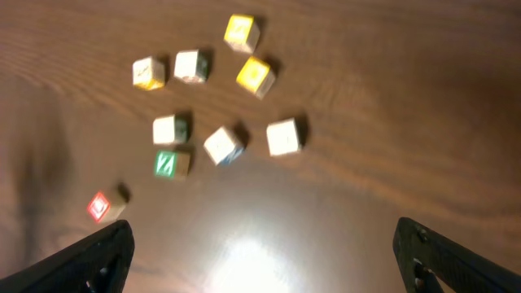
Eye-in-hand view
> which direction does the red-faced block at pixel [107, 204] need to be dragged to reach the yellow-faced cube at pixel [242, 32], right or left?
right
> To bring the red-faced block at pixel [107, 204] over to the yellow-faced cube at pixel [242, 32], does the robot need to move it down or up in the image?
up
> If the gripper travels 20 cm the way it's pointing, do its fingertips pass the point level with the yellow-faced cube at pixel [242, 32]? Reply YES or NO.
NO
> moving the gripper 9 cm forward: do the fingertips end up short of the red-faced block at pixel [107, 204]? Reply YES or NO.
YES
